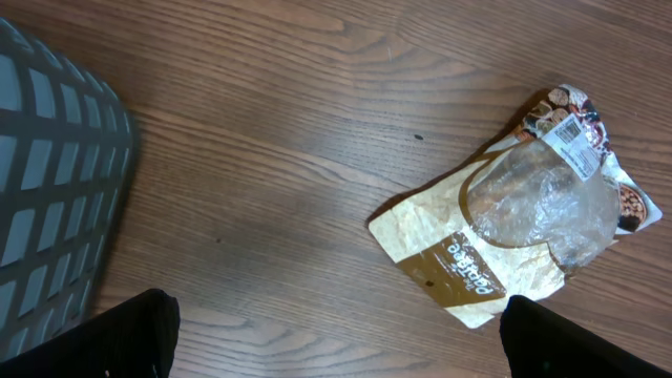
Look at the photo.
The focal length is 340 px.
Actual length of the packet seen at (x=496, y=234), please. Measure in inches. That's around 7.9 inches.
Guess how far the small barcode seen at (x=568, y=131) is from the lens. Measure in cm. Roughly 28.8 centimeters from the viewpoint.
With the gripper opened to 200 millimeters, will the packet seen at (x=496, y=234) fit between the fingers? Yes
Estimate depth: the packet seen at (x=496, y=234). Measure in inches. Looks like 11.0 inches.
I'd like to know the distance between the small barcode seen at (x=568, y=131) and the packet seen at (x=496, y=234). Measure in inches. It's about 4.3 inches.
